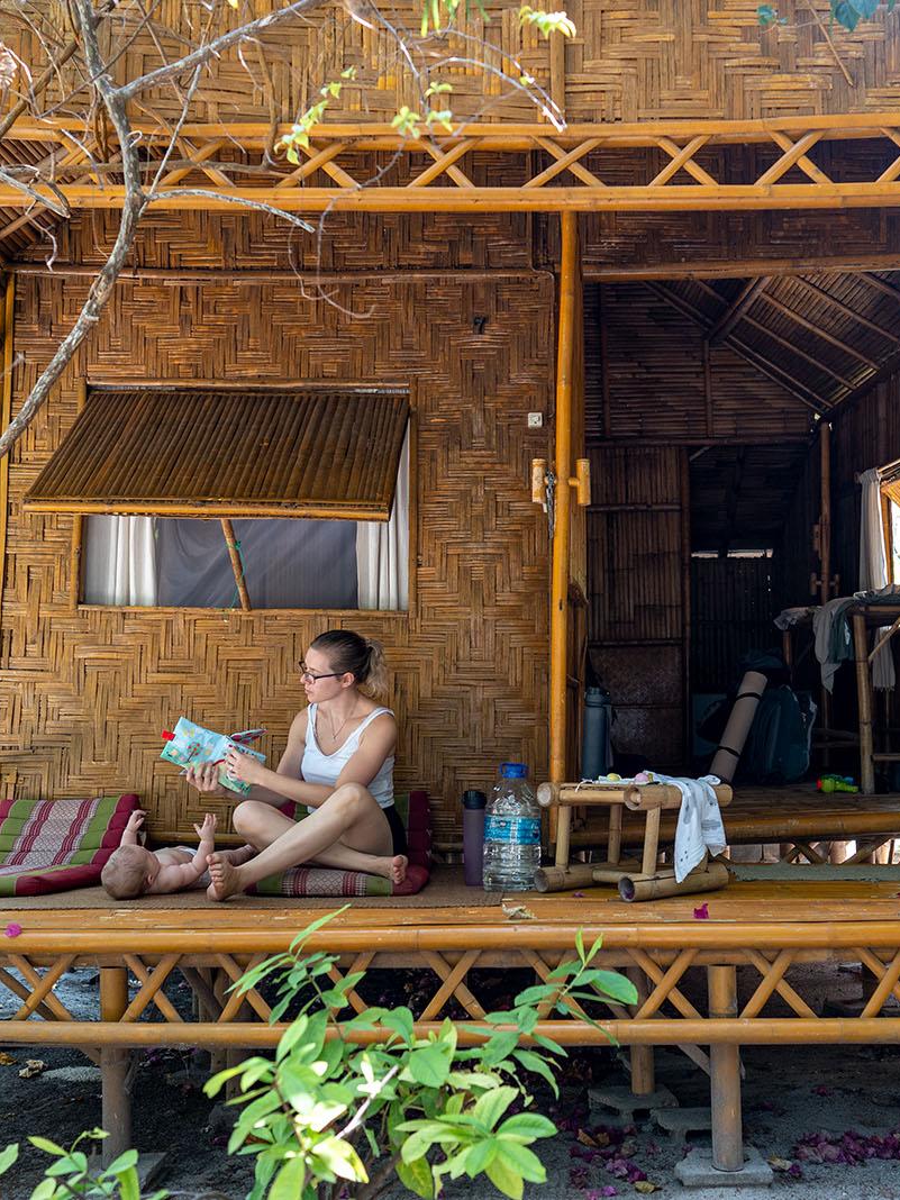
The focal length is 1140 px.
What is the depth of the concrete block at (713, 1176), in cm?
350.6
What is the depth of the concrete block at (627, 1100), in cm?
409.0
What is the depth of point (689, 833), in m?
4.20
